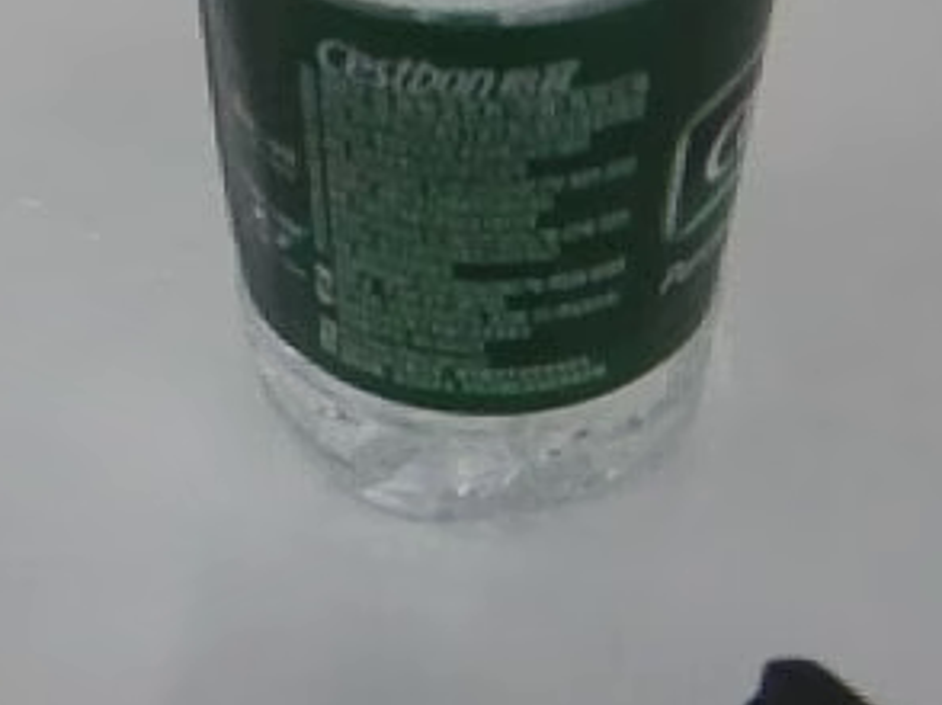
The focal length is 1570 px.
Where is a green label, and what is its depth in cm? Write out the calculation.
Location: (479, 209)
Endpoints: (221, 166), (740, 154)
Span in the image = √((740 - 221)² + (166 - 154)²) = 519 px
Physical span ≈ 5.4 cm
Distance = focal length · physical span / span in the image = 1570 · 5.4 / 519 = 16.3 cm
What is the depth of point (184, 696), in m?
0.185
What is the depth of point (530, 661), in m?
0.186
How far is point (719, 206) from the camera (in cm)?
16.5
